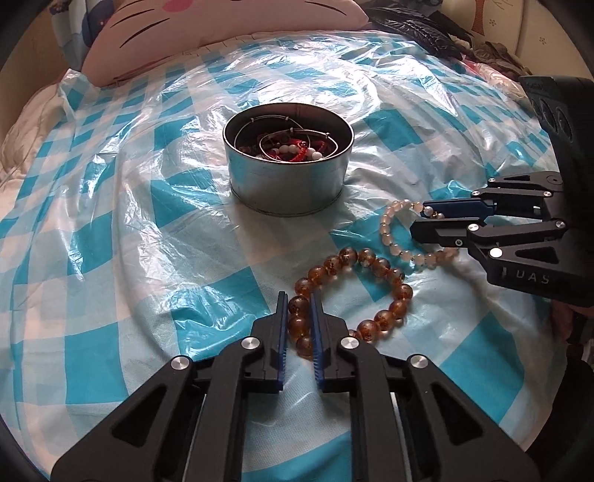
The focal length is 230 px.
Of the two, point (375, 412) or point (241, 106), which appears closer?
point (375, 412)

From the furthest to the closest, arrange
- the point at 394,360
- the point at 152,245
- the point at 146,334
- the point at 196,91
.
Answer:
the point at 196,91, the point at 152,245, the point at 146,334, the point at 394,360

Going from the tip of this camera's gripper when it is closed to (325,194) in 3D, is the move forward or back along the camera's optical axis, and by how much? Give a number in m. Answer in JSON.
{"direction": "forward", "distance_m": 0.029}

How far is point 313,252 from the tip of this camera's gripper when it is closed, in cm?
3.4

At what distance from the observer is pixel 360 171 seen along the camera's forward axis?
0.195m

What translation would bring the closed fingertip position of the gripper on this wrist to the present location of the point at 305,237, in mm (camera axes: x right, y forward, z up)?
(7, 22, 38)

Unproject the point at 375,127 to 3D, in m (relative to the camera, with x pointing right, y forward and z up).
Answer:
(0.086, 0.213, 0.122)

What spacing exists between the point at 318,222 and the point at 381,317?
0.078 metres

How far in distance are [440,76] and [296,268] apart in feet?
2.062

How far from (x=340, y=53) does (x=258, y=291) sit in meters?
0.631

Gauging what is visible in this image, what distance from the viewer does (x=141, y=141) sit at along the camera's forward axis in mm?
210

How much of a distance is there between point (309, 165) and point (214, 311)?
100mm

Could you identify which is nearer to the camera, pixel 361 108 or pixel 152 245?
pixel 152 245

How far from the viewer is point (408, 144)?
206mm

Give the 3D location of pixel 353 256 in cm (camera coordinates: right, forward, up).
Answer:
(3.6, 13.8, -0.9)

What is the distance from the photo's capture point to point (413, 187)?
181mm

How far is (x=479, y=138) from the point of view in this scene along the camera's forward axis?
219mm

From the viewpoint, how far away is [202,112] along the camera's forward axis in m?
0.236

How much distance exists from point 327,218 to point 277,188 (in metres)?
0.043

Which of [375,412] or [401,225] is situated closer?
[375,412]

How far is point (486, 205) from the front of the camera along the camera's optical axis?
0.121m

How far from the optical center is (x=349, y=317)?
0.120 meters

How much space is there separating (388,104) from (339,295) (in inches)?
9.55

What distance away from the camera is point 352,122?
8.58 inches

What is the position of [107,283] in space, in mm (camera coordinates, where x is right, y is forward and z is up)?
(-141, 127, -32)

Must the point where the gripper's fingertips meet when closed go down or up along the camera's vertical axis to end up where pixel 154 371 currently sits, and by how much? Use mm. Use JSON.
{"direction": "down", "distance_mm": 35}

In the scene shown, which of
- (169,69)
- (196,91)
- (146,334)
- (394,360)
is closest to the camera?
(394,360)
